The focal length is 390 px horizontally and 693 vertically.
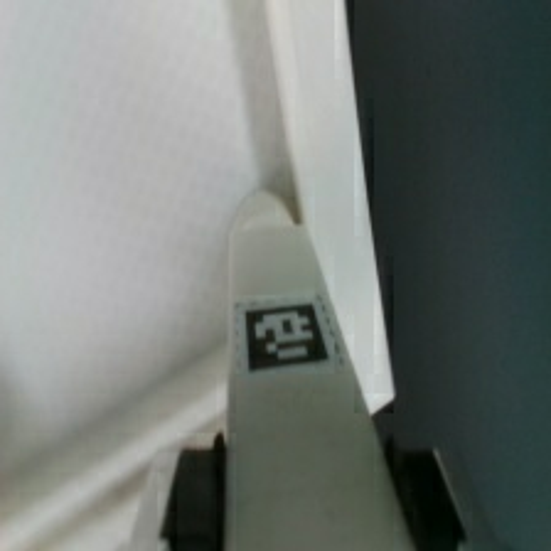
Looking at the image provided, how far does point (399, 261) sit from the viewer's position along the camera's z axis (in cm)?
20.3

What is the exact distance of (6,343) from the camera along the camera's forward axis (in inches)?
7.11

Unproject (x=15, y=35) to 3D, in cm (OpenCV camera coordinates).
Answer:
(-10.8, -5.5, 16.0)

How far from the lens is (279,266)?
4.47 inches

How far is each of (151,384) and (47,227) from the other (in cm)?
6.2

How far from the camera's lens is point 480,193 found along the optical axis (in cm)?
20.3

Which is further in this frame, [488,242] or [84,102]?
[488,242]

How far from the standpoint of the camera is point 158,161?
176mm

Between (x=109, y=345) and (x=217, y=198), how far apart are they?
0.217 feet

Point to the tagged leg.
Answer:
(286,370)

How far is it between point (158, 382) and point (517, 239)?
19.4 centimetres

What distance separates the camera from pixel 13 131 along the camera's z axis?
166 millimetres

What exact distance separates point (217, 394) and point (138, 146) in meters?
0.072

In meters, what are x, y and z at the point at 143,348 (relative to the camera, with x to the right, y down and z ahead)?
(-0.066, 0.021, 0.190)

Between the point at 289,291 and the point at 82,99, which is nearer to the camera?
the point at 289,291

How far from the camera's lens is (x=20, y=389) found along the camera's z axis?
185mm

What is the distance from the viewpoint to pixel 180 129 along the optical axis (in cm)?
17.5

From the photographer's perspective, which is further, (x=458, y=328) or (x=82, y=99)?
(x=458, y=328)
